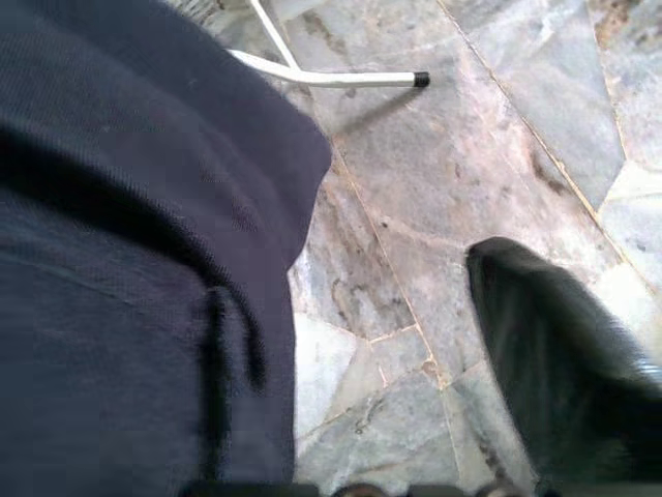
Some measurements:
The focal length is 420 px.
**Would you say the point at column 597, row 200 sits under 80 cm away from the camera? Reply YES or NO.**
YES.

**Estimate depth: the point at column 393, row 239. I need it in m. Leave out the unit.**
0.774

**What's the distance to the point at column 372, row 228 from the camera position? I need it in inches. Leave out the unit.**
31.4

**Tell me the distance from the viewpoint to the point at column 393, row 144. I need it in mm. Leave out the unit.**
819

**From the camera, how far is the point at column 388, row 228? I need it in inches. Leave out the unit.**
30.8

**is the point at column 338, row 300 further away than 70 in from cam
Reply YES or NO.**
NO.

